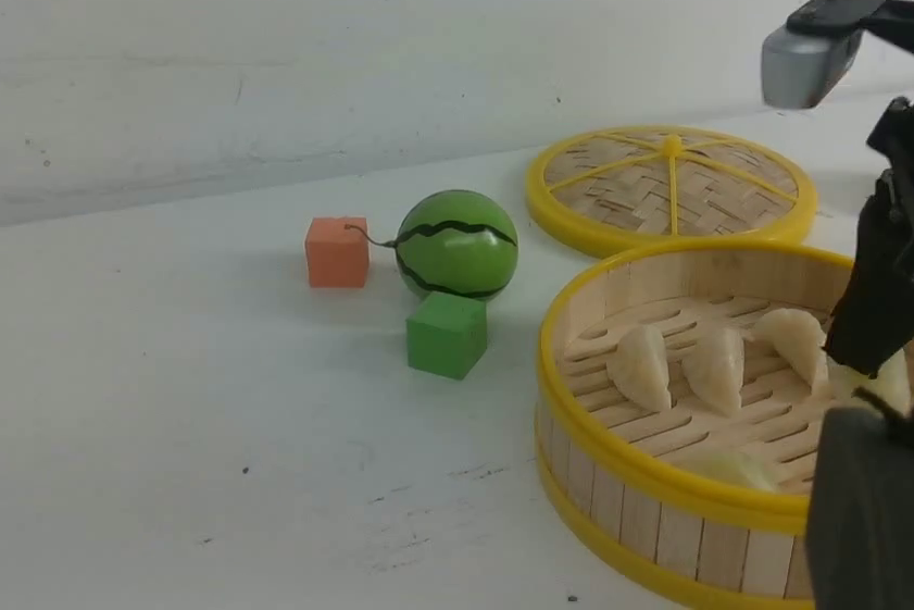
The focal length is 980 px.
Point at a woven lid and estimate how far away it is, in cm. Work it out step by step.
Position in the image: (612, 178)
Opposite edges: (528, 198), (808, 177)
Apparent size = sqrt((808 - 528)^2 + (198 - 177)^2) = 281 px
True size ≈ 20.3 cm
Distance from the camera = focal length * true size / apparent size = 980 * 20.3 / 281 = 70.8 cm
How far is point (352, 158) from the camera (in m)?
0.77
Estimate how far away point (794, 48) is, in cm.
35.9
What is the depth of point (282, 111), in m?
0.73
